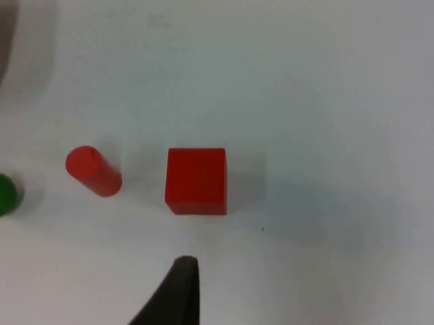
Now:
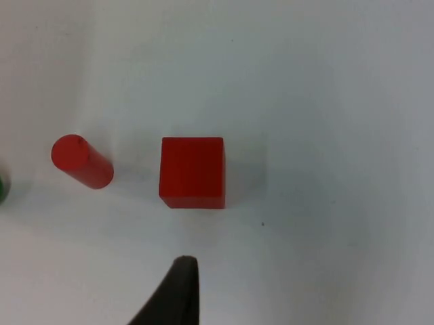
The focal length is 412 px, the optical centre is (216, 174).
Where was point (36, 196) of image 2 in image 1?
[50, 203]
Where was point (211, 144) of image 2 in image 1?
[214, 154]
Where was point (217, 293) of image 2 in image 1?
[219, 294]
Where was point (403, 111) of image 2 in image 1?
[393, 124]
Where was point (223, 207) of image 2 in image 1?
[225, 213]
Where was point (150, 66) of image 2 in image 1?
[156, 83]
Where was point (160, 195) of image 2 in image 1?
[166, 201]
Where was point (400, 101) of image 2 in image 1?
[390, 115]
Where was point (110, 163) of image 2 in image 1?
[120, 173]
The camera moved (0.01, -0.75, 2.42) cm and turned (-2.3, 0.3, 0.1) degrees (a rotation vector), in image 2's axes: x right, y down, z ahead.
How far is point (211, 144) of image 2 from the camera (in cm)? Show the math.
Match in image 1: (214, 154)
Lens distortion: small
Without the rotation = (214, 154) rotated by (2.3, -0.3, -0.1) degrees = (212, 137)
Parallax in y = 137 - 144 = -7 px, too small to triangulate
Estimated depth ≈ 31.1 cm
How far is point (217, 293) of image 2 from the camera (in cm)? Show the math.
Match in image 1: (219, 294)
Lens distortion: small
Without the rotation = (219, 294) rotated by (2.3, -0.3, -0.1) degrees = (217, 276)
Parallax in y = 276 - 293 = -17 px
Pixels from centre = 276 - 174 = 102 px
Depth = (focal length × move down - pixels from centre × move ahead) / parallax = (412 × (-0.75) - 102 × 2.42) / (-17) = (-309 - 246.84) / (-17) = -555.84 / (-17) = 32.7 cm
